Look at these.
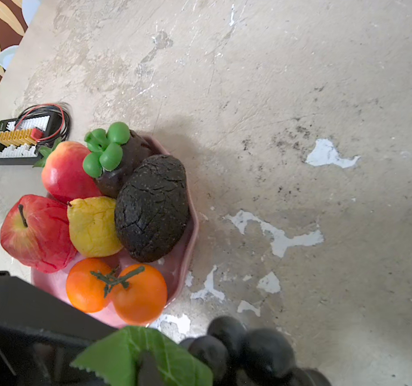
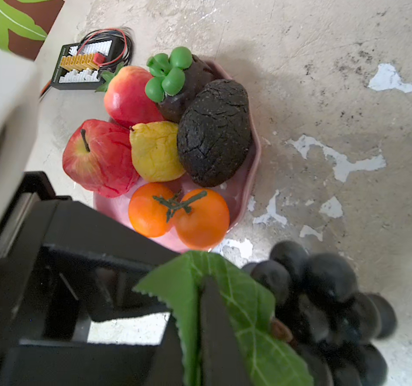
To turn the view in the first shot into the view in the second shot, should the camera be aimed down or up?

down

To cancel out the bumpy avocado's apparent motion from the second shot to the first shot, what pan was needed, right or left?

left

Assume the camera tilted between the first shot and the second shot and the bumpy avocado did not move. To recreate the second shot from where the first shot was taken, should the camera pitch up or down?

down

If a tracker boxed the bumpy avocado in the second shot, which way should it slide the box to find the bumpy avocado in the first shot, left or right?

left

